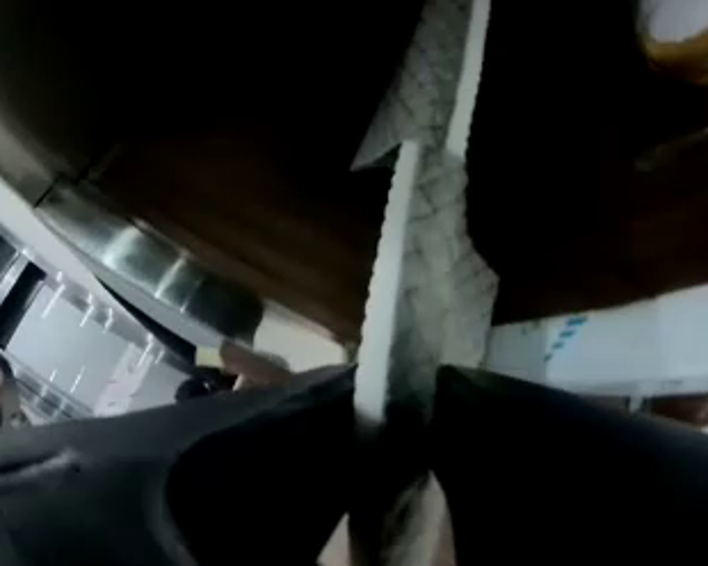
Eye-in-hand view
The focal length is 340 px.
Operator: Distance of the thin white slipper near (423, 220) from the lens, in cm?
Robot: Roughly 9.4 centimetres from the viewpoint.
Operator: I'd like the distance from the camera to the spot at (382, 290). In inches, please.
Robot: The spot at (382, 290) sits about 3.7 inches away.
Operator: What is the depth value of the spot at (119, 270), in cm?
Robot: The camera is 18.7 centimetres from the spot at (119, 270).
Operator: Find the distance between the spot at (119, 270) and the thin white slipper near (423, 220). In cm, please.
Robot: 18.1 centimetres or so.
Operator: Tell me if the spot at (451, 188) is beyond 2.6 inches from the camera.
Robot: Yes
